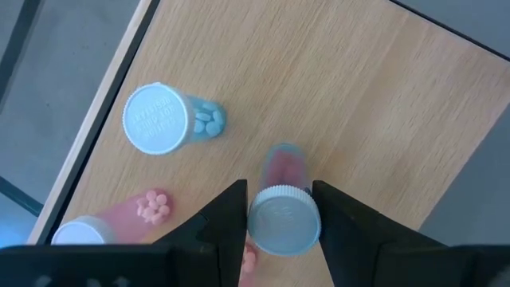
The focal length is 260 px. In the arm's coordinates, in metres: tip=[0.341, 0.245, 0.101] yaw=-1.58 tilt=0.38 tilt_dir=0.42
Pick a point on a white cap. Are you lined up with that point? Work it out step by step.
White cap: at (284, 216)
Going straight down, the gripper lands at: (281, 190)
Error right in the image ≈ 0.003 m
Error up in the image ≈ -0.005 m
Image right, in the arm's axes = (cos(yaw), sin(yaw)) = (cos(-1.58), sin(-1.58)) = (-0.009, -1.000)
Image up, in the arm's axes = (-sin(yaw), cos(yaw)) = (1.000, -0.009)
Move = error right × image right + error up × image up = 0.003 × (-0.009, -1.000) + (-0.005) × (1.000, -0.009) = (-0.005, -0.003) m
New position = tip + move = (0.341, 0.245) + (-0.005, -0.003) = (0.336, 0.242) m
Distance to move = √((-0.005)² + (-0.003)²) = 0.006 m
Lined up (within 0.02 m)? 0.006 < 0.02, so yes
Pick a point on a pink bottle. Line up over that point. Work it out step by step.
Pink bottle: at (123, 223)
Going straight down, the gripper lands at: (281, 190)
Error right in the image ≈ -0.074 m
Error up in the image ≈ -0.017 m
Image right, in the arm's axes = (cos(yaw), sin(yaw)) = (cos(-1.58), sin(-1.58)) = (-0.009, -1.000)
Image up, in the arm's axes = (-sin(yaw), cos(yaw)) = (1.000, -0.009)
Move = error right × image right + error up × image up = -0.074 × (-0.009, -1.000) + (-0.017) × (1.000, -0.009) = (-0.016, 0.074) m
New position = tip + move = (0.341, 0.245) + (-0.016, 0.074) = (0.325, 0.319) m
Distance to move = √((-0.016)² + 0.074²) = 0.076 m
Lined up before moving (within 0.02 m)? 0.076 ≥ 0.02, so no
